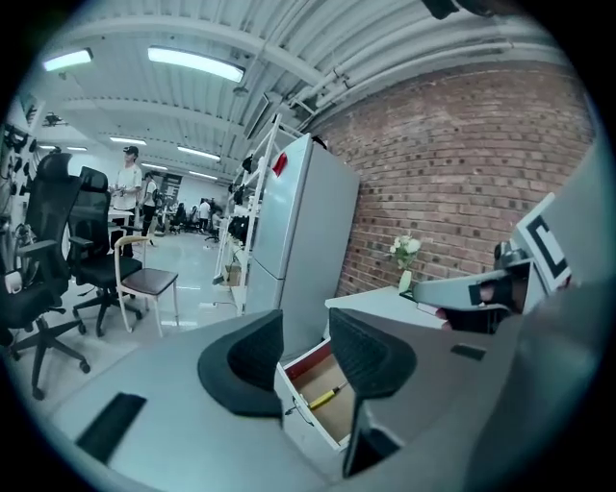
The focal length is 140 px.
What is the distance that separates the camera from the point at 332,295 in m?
1.091

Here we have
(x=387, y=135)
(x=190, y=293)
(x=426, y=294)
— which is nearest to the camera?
(x=426, y=294)

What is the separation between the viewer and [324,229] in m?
0.911

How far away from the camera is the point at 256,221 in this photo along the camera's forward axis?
113.7cm

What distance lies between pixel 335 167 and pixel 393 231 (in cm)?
56.4

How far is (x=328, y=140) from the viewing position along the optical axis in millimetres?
1511

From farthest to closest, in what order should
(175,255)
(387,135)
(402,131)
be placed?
(175,255), (387,135), (402,131)

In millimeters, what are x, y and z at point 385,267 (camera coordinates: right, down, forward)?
(517, 161, 888)

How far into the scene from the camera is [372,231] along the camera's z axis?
1.004 metres

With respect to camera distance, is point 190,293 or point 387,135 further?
point 190,293

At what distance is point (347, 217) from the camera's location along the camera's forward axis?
1.032 metres

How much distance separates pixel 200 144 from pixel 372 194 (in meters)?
4.358

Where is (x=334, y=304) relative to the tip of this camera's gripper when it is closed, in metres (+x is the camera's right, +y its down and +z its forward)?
(0.085, 0.155, 0.361)

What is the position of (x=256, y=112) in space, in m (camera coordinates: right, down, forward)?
(-0.775, -2.000, 1.703)

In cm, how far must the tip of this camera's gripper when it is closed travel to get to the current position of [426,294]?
11.3

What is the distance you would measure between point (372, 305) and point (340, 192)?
727mm

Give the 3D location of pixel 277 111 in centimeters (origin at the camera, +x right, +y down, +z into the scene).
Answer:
(-40.9, -182.2, 157.7)

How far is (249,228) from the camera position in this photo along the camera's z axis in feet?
3.684

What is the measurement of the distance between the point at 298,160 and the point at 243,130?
284.9cm

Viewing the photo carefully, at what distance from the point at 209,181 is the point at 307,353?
14.604ft

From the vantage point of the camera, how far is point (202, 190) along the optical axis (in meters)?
3.294

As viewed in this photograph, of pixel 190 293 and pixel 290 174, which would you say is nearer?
pixel 290 174

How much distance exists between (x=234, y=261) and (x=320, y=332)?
1.104 meters

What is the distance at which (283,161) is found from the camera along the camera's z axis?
85.7cm

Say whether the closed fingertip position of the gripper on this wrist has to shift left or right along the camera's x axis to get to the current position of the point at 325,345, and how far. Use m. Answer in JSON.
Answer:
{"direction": "right", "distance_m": 0.059}

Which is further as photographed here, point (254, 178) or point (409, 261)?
point (254, 178)

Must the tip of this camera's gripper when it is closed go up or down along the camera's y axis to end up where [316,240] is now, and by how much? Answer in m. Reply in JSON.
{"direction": "up", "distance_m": 0.070}
